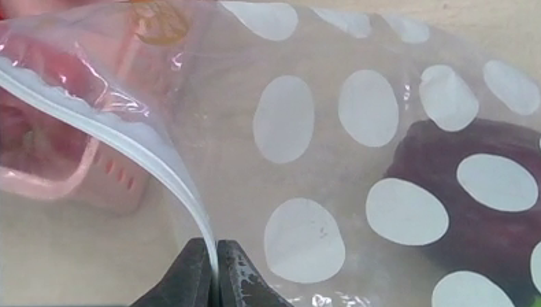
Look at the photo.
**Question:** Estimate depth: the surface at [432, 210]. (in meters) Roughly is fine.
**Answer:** 0.25 metres

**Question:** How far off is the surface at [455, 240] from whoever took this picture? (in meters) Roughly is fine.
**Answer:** 0.24 metres

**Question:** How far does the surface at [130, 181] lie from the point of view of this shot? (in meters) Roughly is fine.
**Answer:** 0.32 metres

